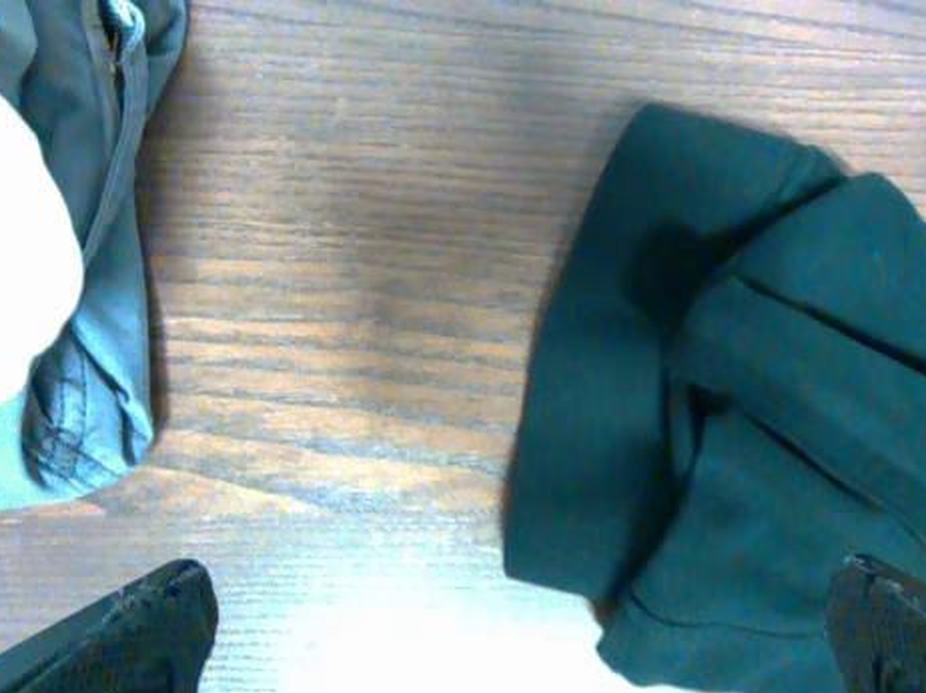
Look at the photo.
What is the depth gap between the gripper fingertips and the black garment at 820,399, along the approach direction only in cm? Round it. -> 13 cm
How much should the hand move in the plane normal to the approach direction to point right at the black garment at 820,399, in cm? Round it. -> 10 cm right and 4 cm down
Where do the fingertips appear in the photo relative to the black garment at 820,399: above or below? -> below
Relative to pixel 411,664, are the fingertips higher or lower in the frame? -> higher
